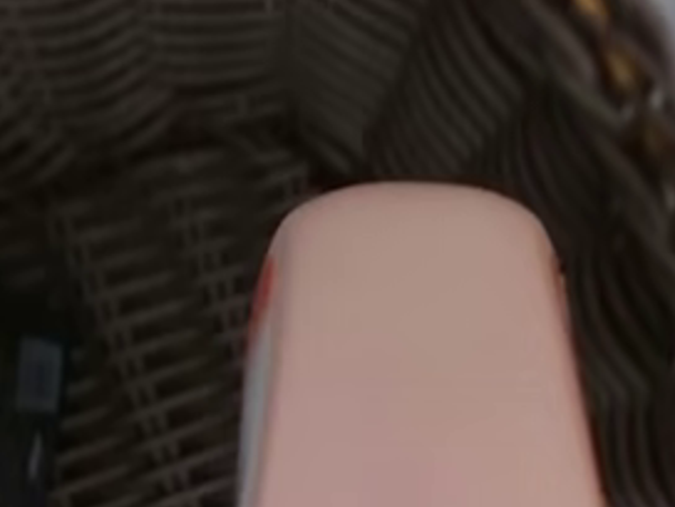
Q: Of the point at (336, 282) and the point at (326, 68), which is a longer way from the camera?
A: The point at (326, 68)
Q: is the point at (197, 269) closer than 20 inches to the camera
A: Yes
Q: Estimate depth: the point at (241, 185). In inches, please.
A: 11.4 inches
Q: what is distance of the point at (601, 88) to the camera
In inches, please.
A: 7.8 inches
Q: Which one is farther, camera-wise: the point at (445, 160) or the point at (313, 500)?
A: The point at (445, 160)
